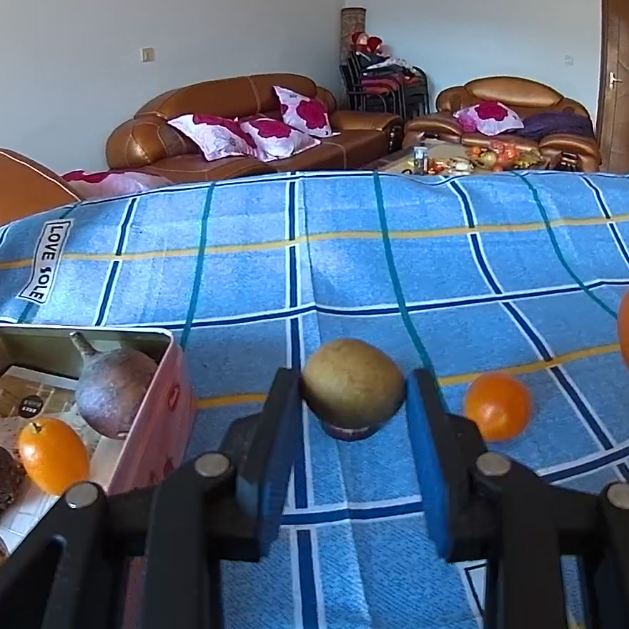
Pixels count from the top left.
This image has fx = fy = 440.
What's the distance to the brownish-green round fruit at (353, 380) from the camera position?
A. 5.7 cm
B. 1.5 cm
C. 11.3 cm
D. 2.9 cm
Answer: C
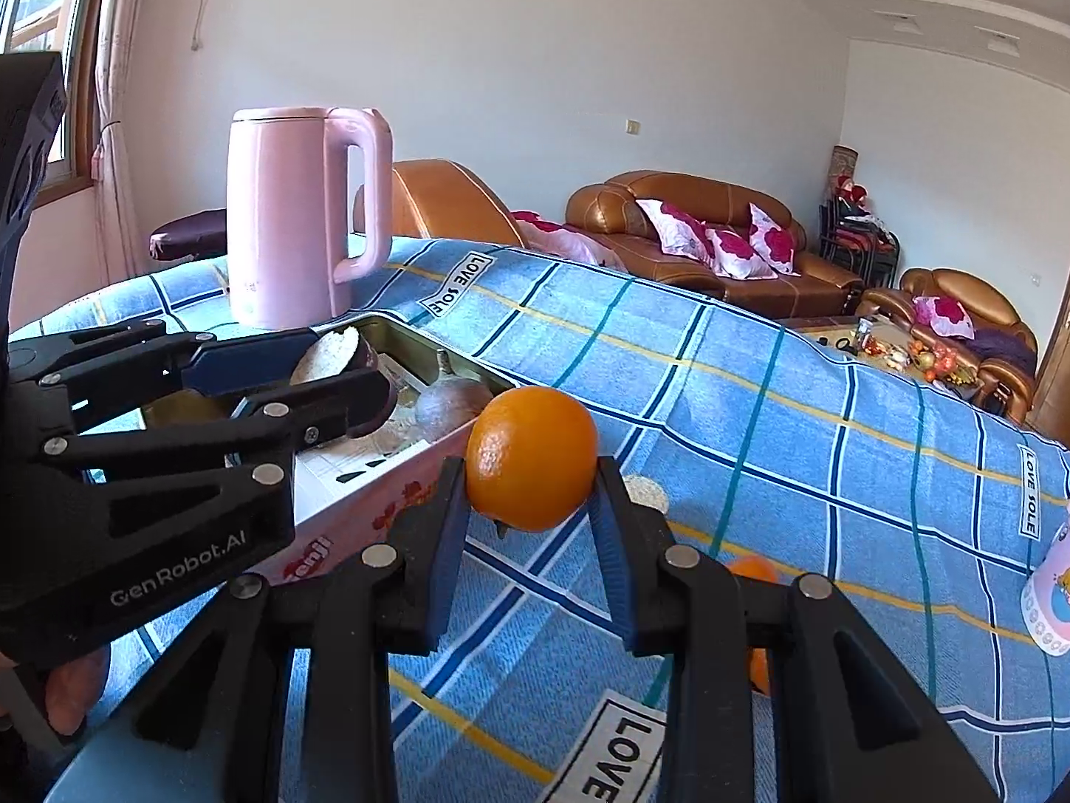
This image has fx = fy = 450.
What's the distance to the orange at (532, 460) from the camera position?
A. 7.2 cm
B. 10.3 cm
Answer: B
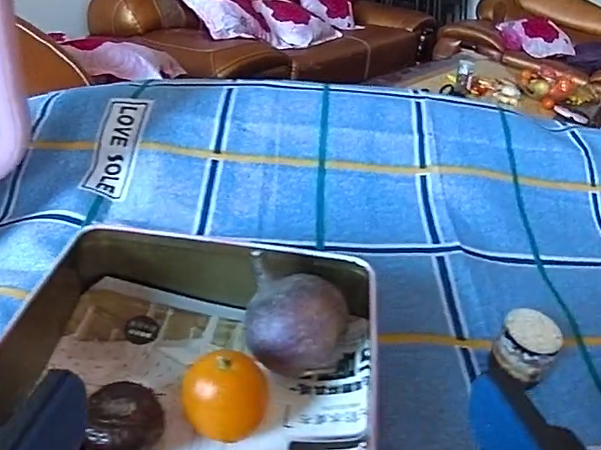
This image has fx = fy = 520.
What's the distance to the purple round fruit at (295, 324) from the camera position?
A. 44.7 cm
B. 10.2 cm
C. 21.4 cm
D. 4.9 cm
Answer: C
